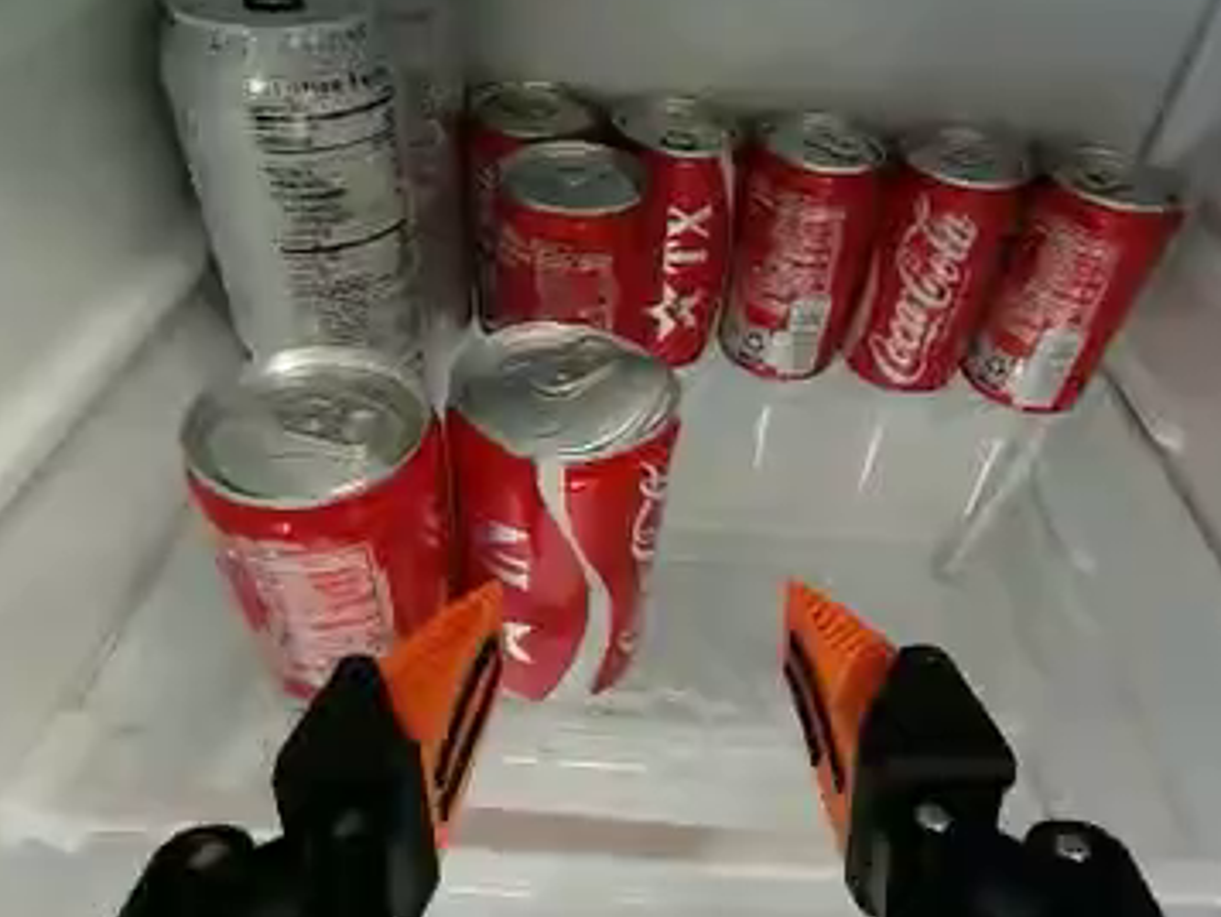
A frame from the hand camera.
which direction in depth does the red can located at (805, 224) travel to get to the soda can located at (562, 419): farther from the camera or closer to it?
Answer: closer
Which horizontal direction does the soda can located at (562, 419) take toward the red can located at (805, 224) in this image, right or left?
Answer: right
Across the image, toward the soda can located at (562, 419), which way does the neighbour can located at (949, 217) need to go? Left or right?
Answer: left
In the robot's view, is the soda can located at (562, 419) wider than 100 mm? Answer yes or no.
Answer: no
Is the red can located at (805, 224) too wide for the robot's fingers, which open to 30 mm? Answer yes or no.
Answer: yes
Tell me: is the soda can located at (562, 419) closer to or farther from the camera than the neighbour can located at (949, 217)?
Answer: closer
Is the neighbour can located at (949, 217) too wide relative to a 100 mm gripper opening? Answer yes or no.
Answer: no
